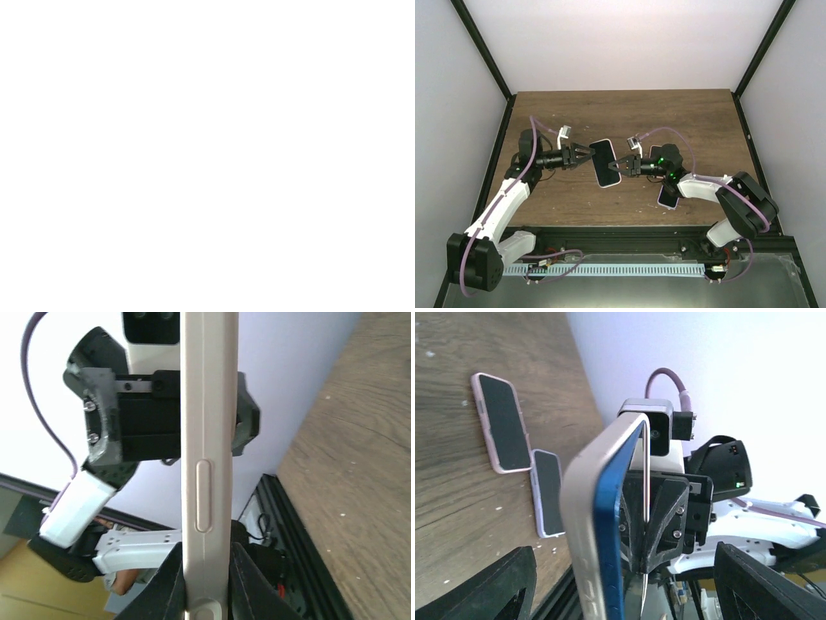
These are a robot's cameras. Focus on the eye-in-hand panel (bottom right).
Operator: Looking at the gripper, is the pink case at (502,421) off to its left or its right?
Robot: Left, no doubt.
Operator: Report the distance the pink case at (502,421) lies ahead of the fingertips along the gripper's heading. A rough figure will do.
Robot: The pink case at (502,421): 30 cm.
